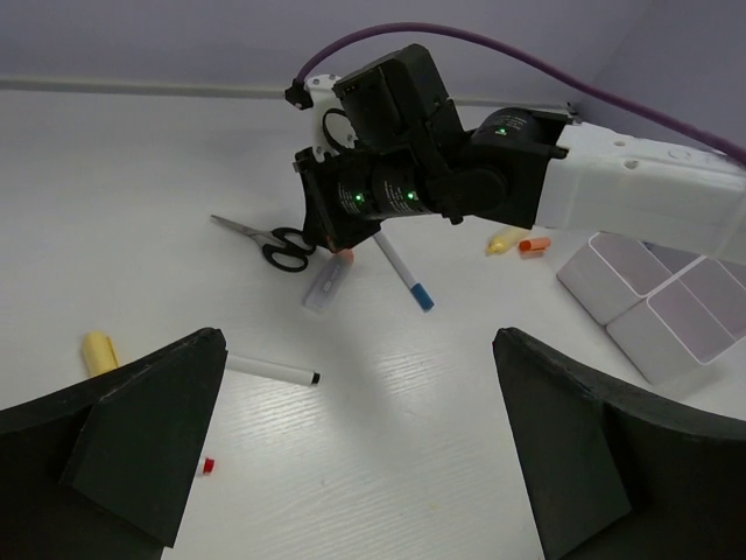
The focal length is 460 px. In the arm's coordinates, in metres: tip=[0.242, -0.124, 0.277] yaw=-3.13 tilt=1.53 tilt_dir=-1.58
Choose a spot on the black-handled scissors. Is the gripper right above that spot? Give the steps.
Black-handled scissors: at (283, 242)
Spot straight below the gripper: (272, 502)
Offset right in the picture ≈ -0.021 m (measured in the arm's xy plane; from this camera angle, the point appears right of the landing spot)
Offset up in the picture ≈ 0.258 m
Picture right, in the arm's axes = (cos(yaw), sin(yaw)) = (cos(-3.13), sin(-3.13)) = (-1.000, -0.012)
Picture up, in the arm's axes = (-sin(yaw), cos(yaw)) = (0.012, -1.000)
Move = offset right · picture right + offset up · picture up = -0.021 · (-1.000, -0.012) + 0.258 · (0.012, -1.000) = (0.024, -0.258) m
Target = tip + move = (0.242, -0.124) + (0.024, -0.258) = (0.266, -0.382) m
Length of the move = √(0.024² + (-0.258)²) = 0.259 m
Lined up (within 0.02 m)? 0.259 ≥ 0.02, so no
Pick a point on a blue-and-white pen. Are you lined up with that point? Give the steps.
Blue-and-white pen: at (417, 291)
Spot straight below the gripper: (272, 502)
Offset right in the picture ≈ 0.134 m
Offset up in the picture ≈ 0.224 m
Picture right, in the arm's axes = (cos(yaw), sin(yaw)) = (cos(-3.13), sin(-3.13)) = (-1.000, -0.012)
Picture up, in the arm's axes = (-sin(yaw), cos(yaw)) = (0.012, -1.000)
Move = offset right · picture right + offset up · picture up = 0.134 · (-1.000, -0.012) + 0.224 · (0.012, -1.000) = (-0.131, -0.226) m
Target = tip + move = (0.242, -0.124) + (-0.131, -0.226) = (0.111, -0.350) m
Length of the move = √((-0.131)² + (-0.226)²) = 0.261 m
Lined up (within 0.02 m)? 0.261 ≥ 0.02, so no
